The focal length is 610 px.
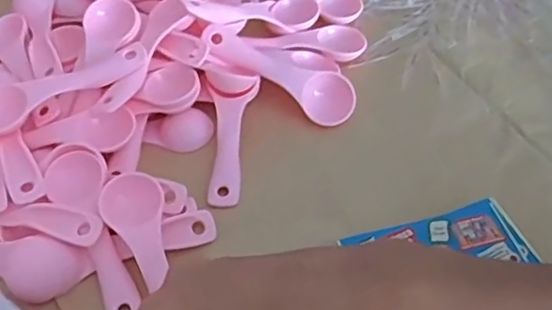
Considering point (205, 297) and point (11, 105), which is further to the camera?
point (11, 105)

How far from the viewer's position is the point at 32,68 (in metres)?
0.409

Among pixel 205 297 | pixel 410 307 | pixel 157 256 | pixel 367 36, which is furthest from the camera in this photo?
pixel 367 36

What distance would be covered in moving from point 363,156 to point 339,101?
0.041 metres

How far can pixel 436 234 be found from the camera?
0.334 meters

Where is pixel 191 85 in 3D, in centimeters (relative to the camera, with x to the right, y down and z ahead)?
(-5.6, -4.6, 40.0)

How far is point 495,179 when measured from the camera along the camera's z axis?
0.389 m

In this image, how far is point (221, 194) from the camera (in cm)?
37.8

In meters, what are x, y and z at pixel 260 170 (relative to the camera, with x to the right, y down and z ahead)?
(-0.010, 0.010, 0.385)

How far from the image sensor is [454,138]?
16.09 inches

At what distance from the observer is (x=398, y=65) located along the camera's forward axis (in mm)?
442

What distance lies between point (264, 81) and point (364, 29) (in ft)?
0.344

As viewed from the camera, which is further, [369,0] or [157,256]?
[369,0]

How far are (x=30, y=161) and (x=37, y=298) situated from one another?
0.082 meters

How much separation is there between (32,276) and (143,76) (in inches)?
5.62

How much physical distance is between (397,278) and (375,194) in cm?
17.6

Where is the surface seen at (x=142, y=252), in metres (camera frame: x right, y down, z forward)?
(-0.074, 0.054, 0.335)

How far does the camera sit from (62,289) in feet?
1.092

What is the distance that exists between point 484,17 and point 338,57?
0.126 meters

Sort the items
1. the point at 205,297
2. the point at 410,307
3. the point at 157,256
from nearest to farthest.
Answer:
the point at 410,307, the point at 205,297, the point at 157,256

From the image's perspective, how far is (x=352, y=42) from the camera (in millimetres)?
445

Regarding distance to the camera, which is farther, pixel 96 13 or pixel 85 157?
pixel 96 13

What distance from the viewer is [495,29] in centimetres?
46.5
